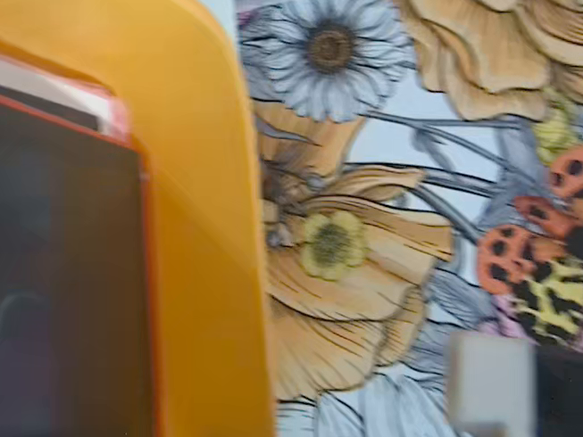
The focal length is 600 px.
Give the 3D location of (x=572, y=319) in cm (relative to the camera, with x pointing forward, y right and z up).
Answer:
(58.0, 19.5, -6.7)

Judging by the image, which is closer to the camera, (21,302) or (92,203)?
(21,302)

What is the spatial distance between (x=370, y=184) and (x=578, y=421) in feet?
1.224

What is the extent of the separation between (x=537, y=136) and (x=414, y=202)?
0.098 metres

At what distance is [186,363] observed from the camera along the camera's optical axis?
290mm

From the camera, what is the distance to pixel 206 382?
0.950 ft

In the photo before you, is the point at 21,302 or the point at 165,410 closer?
the point at 21,302

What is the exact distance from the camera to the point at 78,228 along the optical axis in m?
0.196

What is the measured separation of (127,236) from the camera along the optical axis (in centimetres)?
24.6

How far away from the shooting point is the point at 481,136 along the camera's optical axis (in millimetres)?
578

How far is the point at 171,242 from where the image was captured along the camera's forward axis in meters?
0.290

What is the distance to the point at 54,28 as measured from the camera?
19.6 centimetres

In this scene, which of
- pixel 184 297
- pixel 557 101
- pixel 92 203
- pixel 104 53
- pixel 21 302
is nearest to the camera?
pixel 21 302

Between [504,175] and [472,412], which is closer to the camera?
[472,412]

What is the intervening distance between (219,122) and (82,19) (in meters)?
0.096

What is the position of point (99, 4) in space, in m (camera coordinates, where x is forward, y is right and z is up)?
(0.196, -0.063, 0.069)

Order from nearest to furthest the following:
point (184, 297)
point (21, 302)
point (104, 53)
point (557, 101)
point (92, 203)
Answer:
point (21, 302) < point (92, 203) < point (104, 53) < point (184, 297) < point (557, 101)

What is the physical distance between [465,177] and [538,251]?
0.072 meters

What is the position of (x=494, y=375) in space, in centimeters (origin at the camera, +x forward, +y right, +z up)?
(24.2, 6.0, -4.6)

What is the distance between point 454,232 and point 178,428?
0.356 meters

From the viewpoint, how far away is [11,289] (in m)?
0.149

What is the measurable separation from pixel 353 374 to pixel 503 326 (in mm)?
125

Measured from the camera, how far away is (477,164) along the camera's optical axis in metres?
0.581
